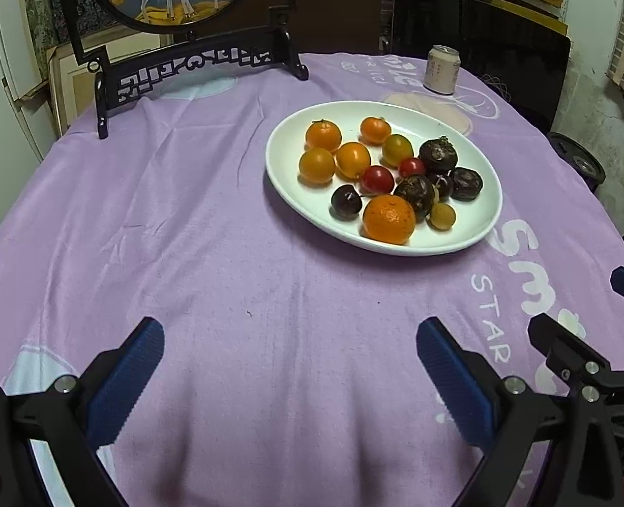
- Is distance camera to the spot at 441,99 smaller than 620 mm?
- Yes.
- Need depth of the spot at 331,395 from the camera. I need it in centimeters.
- Roughly 19.3 cm.
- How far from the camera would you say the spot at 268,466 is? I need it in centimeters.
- Roughly 16.0 cm.
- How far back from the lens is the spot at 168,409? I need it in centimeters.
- Roughly 17.5 cm.
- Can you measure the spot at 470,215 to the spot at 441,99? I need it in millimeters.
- Roughly 320 mm.
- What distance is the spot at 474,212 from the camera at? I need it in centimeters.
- Roughly 29.2 cm.
